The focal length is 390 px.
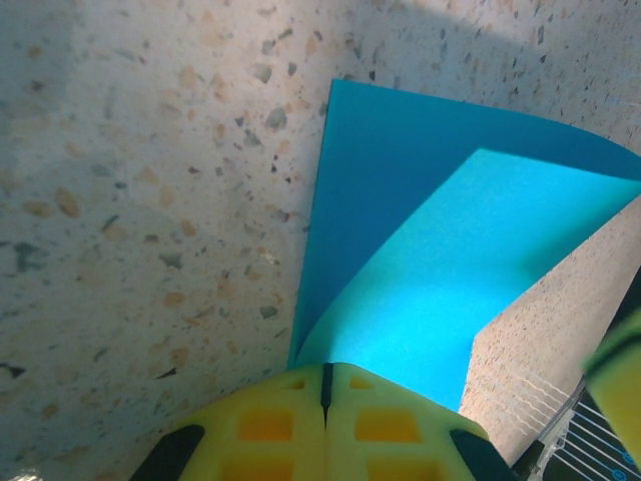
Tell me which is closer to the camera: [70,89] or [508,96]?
[70,89]

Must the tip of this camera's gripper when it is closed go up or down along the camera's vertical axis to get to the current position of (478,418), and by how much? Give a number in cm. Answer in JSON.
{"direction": "down", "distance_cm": 6.8}

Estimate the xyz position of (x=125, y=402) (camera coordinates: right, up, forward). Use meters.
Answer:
(-0.030, -0.025, 0.060)

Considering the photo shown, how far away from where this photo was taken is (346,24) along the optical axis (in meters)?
0.060

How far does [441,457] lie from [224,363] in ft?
0.129

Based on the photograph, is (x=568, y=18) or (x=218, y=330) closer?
(x=218, y=330)

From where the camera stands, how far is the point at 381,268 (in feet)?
0.280

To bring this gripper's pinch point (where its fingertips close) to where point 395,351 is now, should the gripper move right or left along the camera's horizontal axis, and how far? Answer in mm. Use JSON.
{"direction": "right", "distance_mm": 19}

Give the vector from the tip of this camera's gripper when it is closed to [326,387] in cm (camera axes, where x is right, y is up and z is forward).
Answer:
(0.0, 0.5, -1.7)

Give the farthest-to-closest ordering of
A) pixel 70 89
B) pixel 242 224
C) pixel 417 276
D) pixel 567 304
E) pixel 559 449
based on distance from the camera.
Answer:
1. pixel 559 449
2. pixel 567 304
3. pixel 417 276
4. pixel 242 224
5. pixel 70 89

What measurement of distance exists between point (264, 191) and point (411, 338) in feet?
0.223

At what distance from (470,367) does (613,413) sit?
10.1 centimetres

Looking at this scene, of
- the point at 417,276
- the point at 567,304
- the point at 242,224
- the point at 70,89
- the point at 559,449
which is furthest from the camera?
the point at 559,449

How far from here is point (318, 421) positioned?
0.065m

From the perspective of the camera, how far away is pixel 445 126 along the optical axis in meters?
0.078

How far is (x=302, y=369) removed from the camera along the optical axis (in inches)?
3.36

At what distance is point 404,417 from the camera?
0.068 m

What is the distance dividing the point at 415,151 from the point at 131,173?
0.049 meters

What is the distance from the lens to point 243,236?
0.207ft

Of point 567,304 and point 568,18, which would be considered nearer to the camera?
point 568,18

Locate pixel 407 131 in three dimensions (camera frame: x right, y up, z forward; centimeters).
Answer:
(1.6, 2.0, 7.2)

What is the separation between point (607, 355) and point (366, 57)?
0.242 feet

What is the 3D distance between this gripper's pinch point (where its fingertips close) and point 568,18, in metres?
0.118

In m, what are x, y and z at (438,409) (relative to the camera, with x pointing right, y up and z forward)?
(0.021, -0.030, 0.068)

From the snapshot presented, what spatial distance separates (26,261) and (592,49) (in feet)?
0.526

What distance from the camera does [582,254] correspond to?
234mm

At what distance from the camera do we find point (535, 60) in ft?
0.340
